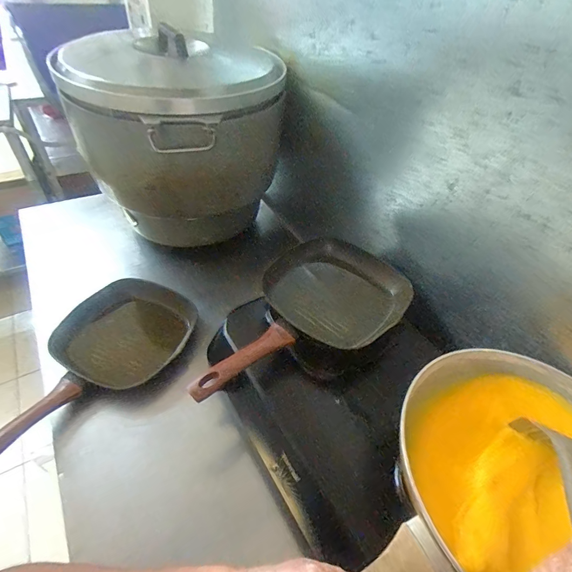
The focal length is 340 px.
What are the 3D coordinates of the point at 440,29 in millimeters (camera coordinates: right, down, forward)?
(214, -354, 474)

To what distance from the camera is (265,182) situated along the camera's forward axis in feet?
2.848

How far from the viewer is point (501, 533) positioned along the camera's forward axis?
14.90 inches

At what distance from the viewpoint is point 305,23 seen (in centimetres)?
70.0

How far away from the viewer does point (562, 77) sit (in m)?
0.378

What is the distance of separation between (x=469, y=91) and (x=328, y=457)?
0.555 metres

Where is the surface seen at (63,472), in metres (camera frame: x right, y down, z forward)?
(-0.344, 0.288, 0.530)

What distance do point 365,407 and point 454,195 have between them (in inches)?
14.20

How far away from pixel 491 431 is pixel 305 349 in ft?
0.910

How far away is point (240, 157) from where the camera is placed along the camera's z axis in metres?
0.746

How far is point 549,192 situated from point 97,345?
2.619 ft

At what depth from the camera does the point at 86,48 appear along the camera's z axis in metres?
0.835

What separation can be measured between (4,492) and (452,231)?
1.672 m

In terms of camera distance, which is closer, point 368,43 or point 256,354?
point 256,354

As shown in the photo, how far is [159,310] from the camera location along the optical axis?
793 millimetres

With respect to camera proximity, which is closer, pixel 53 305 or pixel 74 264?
pixel 74 264

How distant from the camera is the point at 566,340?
0.463 metres

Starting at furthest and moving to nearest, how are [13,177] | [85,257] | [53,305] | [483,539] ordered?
[13,177] → [53,305] → [85,257] → [483,539]

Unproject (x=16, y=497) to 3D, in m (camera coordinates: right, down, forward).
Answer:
(-0.976, 0.767, 1.246)

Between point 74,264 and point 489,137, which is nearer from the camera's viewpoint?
point 489,137

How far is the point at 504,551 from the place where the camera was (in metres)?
0.364

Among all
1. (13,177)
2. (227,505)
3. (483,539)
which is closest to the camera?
(483,539)

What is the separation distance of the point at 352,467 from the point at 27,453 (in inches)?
53.04
